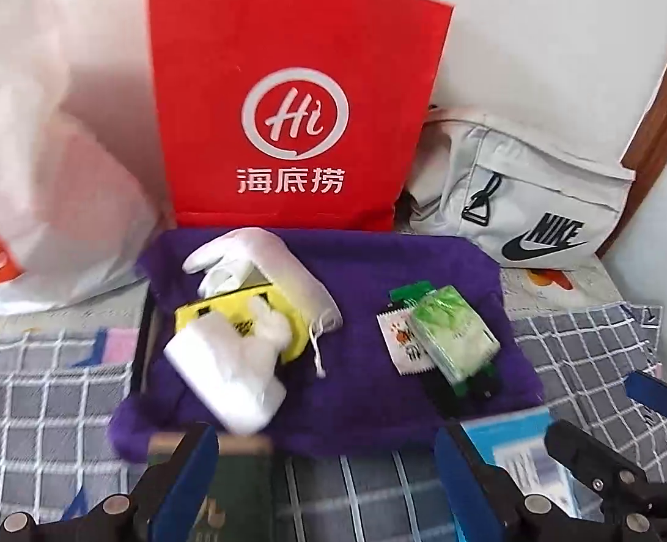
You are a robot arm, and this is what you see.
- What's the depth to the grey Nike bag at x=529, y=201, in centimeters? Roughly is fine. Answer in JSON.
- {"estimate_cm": 38}
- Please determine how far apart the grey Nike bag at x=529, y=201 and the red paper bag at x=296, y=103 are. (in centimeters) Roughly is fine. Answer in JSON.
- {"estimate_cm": 27}
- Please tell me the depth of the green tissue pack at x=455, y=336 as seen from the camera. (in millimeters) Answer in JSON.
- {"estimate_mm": 304}
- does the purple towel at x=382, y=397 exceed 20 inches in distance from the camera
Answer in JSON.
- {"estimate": false}
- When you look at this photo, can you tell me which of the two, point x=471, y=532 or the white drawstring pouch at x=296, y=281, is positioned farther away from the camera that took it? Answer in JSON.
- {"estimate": "white drawstring pouch at x=296, y=281"}
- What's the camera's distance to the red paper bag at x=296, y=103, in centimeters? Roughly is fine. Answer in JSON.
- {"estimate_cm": 28}
